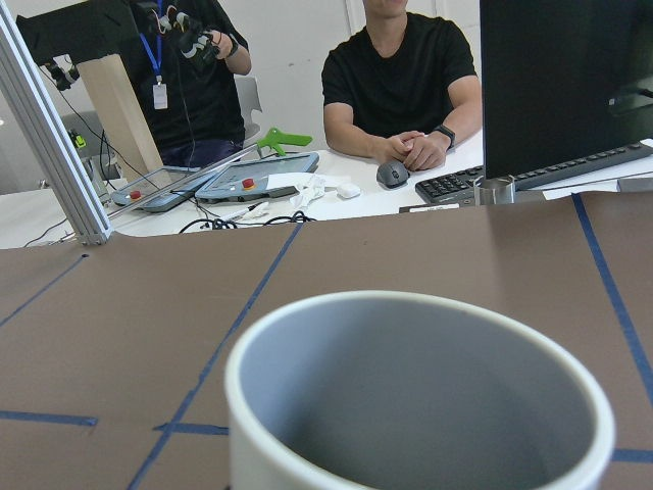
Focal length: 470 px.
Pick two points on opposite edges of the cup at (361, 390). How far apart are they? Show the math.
Actual size ≈ 7.9 cm
Edges: (224, 390), (602, 390)
Size in the image = 602 - 224 = 378 px
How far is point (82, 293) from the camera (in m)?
0.718
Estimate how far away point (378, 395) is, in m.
0.131
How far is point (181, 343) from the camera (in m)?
0.547
